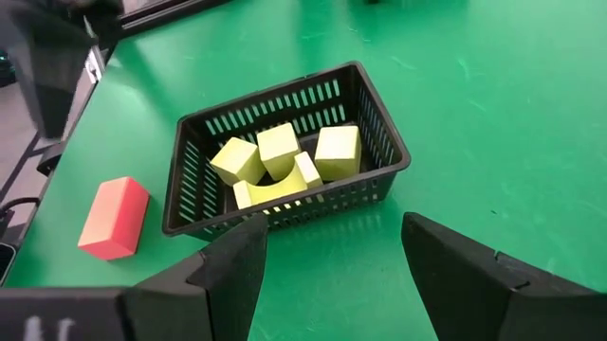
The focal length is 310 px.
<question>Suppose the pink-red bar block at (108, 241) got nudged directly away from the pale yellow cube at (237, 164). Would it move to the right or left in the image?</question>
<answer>left</answer>
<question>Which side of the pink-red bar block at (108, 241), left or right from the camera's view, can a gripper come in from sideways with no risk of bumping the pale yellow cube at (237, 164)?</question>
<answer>left</answer>
